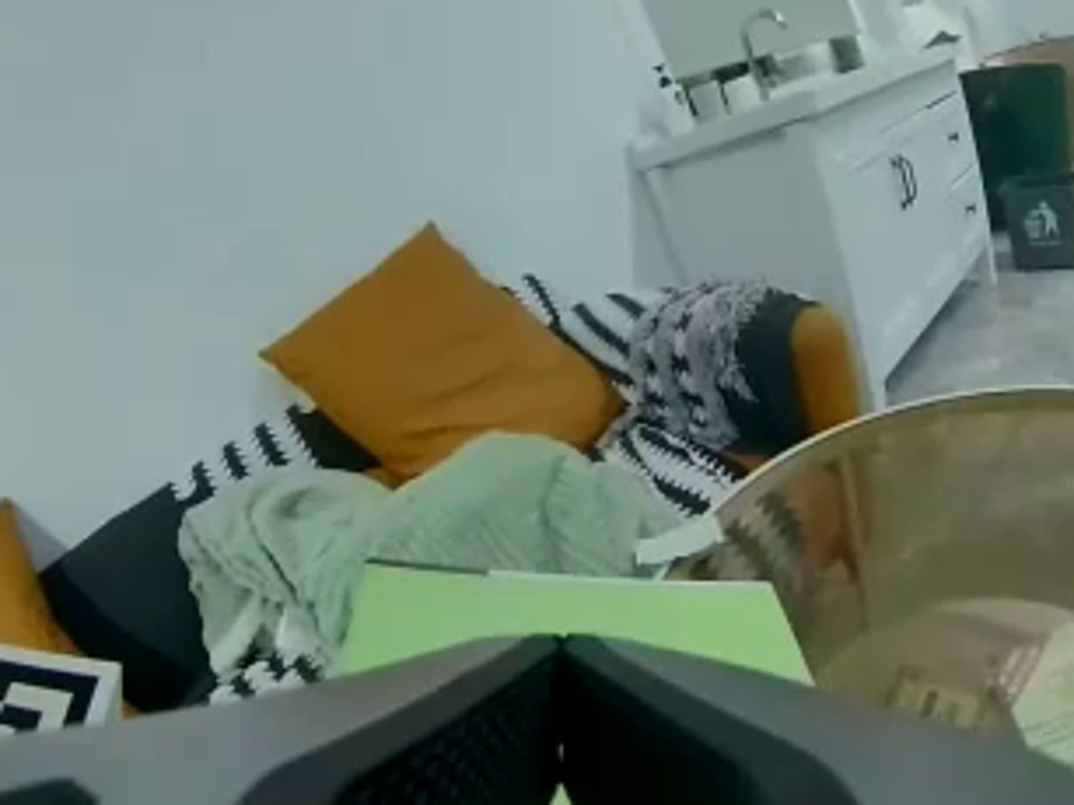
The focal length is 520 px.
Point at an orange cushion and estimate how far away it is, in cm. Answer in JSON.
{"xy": [418, 358], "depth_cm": 84.5}
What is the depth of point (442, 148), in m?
1.011
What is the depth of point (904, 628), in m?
0.518
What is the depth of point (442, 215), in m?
1.030
